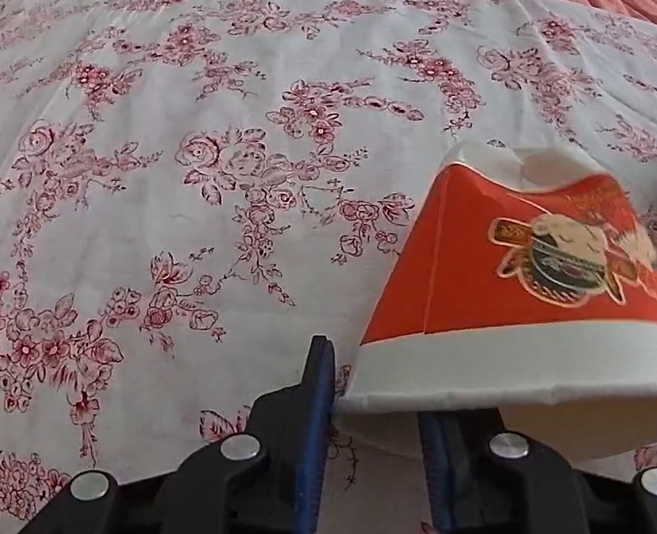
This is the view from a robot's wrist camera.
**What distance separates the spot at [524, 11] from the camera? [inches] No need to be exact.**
10 in

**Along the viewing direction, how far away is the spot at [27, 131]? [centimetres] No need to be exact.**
18 cm

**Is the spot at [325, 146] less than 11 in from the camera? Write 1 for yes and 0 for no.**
1

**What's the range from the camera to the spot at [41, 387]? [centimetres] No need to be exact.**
12 cm

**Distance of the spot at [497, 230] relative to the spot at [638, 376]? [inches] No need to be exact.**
2 in

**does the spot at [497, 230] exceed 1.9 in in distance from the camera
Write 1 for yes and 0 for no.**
1

